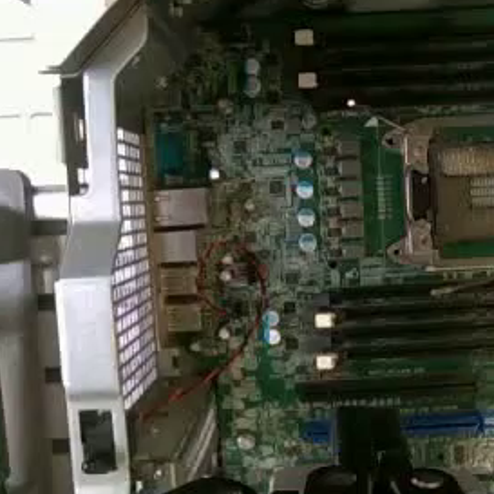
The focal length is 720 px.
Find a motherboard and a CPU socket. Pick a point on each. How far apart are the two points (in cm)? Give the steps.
Motherboard: at (460, 218), depth ≈ 35.5 cm
CPU socket: at (484, 176), depth ≈ 35.4 cm
Difference in the image plane ≈ 2.4 cm
Depth difference = 35.5 - 35.4 = 0.1 cm
Straight-line distance = √(difference in the image plane² + depth difference²) = √(2.4² + 0.1²) = 2.4 cm
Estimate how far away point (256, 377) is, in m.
0.36
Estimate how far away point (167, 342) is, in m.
0.34
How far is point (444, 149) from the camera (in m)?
0.35
